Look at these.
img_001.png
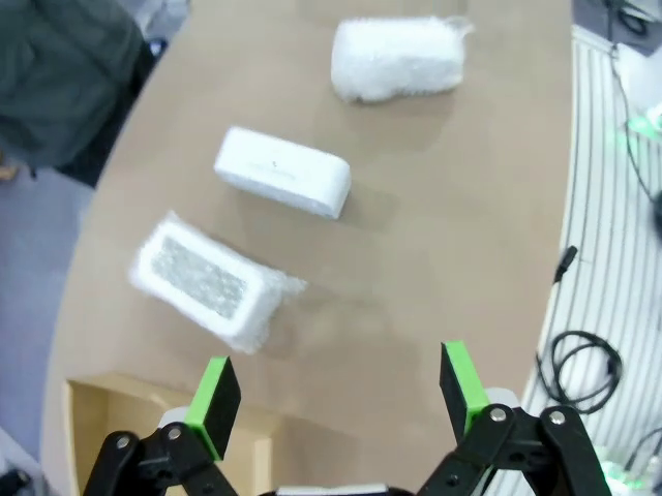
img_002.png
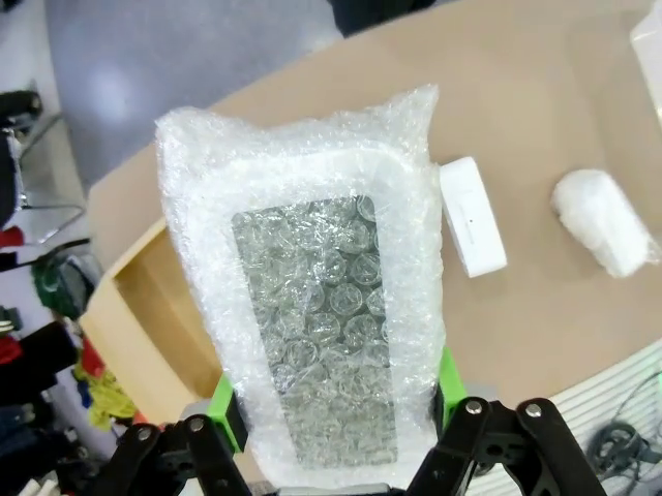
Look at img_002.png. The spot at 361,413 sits 12 cm from the camera.
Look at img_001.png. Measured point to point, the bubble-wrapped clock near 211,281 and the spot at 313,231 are 13 cm apart.
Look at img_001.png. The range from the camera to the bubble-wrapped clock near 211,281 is 36 cm.
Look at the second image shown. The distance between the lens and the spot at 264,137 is 10 cm.
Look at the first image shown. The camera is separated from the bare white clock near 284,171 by 35 cm.
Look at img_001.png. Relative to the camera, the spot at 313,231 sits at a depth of 41 cm.
